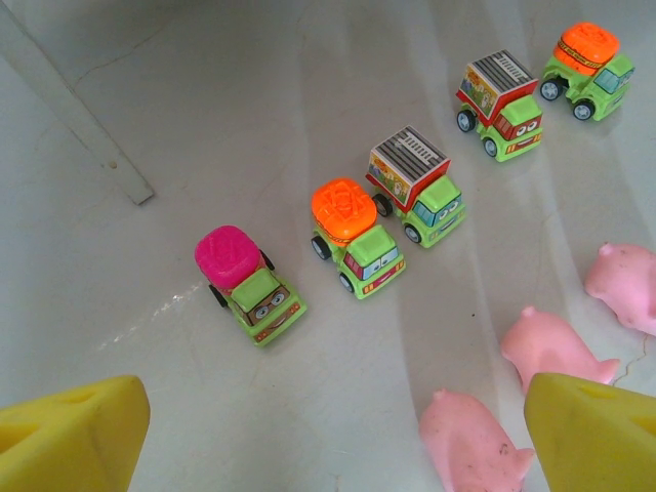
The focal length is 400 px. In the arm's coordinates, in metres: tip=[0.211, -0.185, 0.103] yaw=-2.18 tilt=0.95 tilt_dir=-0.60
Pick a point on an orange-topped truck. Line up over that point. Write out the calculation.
Orange-topped truck: pixel (367, 256)
Spot straight below the gripper: (339, 427)
Offset right in the image ≈ 0.013 m
Offset up in the image ≈ 0.067 m
Image right, in the arm's axes = (cos(yaw), sin(yaw)) = (cos(-2.18), sin(-2.18)) = (-0.572, -0.820)
Image up, in the arm's axes = (-sin(yaw), cos(yaw)) = (0.820, -0.572)
Move = offset right · image right + offset up · image up = 0.013 · (-0.572, -0.820) + 0.067 · (0.820, -0.572) = (0.048, -0.049) m
Goal = tip + move = (0.211, -0.185) + (0.048, -0.049) = (0.259, -0.234) m
Length of the move = √(0.048² + (-0.049)²) = 0.069 m
Lined up before the move (within 0.02 m)? 0.069 ≥ 0.02, so no
